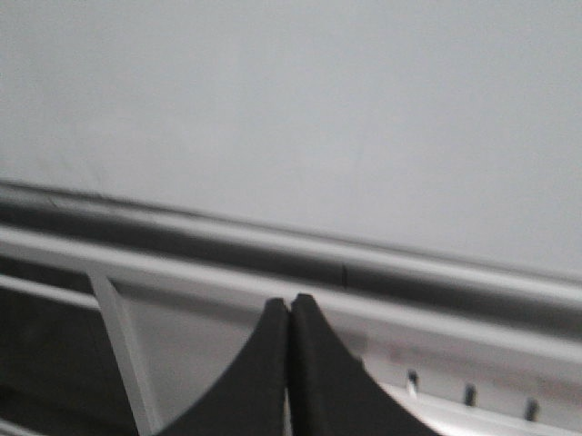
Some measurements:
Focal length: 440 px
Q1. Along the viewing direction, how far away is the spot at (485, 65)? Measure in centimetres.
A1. 21.5

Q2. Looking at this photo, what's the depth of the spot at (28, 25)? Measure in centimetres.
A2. 27.7

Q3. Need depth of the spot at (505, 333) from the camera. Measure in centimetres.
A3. 28.9

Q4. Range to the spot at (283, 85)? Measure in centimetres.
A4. 24.9

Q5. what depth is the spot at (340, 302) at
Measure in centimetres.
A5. 31.5

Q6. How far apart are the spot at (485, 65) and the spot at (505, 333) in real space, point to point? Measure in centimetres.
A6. 17.3

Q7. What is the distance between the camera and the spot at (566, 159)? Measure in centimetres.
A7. 22.5

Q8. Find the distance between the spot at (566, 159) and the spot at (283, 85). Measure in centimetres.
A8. 15.1

